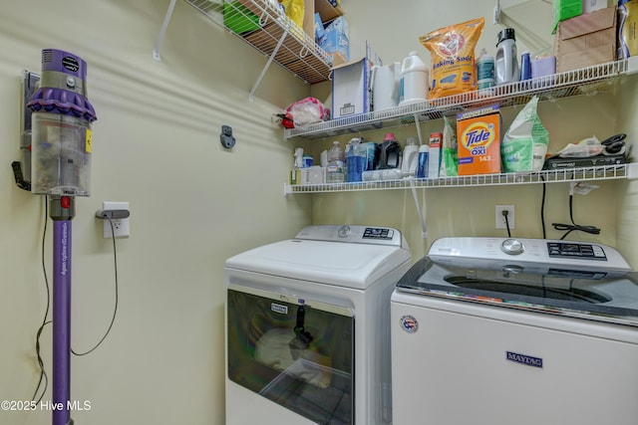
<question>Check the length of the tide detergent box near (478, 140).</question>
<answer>It measures roughly 0.29 meters.</answer>
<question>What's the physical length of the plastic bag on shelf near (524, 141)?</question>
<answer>Around 0.32 meters long.</answer>
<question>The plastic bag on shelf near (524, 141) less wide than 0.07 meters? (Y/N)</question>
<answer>N</answer>
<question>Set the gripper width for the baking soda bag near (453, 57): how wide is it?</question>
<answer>0.27 meters, roughly.</answer>
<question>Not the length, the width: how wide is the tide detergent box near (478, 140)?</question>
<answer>My estimate is 0.19 meters.</answer>
